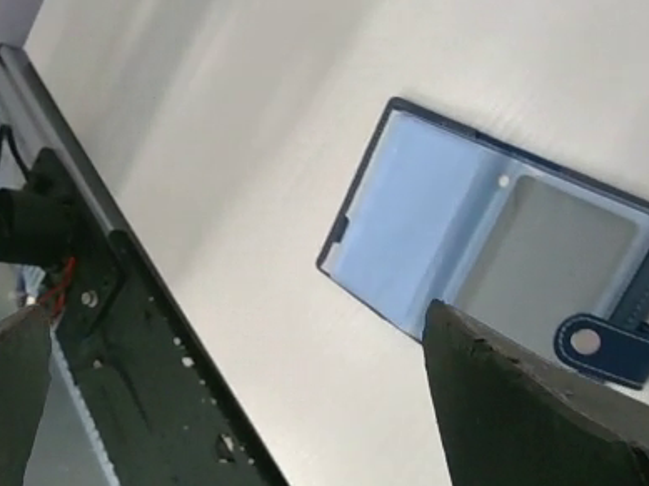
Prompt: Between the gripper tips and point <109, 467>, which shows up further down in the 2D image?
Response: Point <109, 467> is further down in the 2D image.

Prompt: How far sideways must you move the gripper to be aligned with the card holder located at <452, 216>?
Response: About 9.8cm right.

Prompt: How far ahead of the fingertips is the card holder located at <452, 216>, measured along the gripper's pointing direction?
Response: About 12.3cm, forward only.

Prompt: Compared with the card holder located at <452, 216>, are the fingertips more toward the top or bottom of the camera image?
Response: The fingertips are nearer the bottom of the camera image than the card holder located at <452, 216>.

